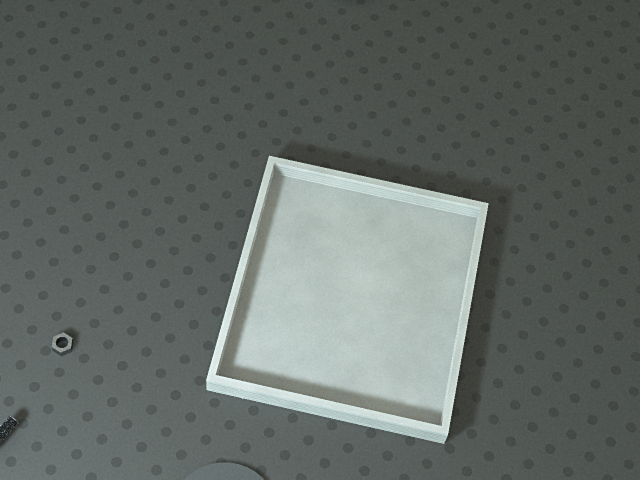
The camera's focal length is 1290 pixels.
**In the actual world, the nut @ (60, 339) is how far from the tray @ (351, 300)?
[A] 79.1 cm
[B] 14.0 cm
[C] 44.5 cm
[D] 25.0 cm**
D

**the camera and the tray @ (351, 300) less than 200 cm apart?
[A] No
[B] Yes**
B

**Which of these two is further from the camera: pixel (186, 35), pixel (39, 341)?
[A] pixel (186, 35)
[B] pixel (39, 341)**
A

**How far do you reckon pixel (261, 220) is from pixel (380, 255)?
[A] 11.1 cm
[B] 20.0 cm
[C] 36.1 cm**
A

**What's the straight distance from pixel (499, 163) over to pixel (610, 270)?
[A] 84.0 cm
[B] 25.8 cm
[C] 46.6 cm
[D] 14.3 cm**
D

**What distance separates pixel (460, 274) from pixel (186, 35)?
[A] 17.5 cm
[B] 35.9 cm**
B

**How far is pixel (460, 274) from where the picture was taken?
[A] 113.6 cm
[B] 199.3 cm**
A

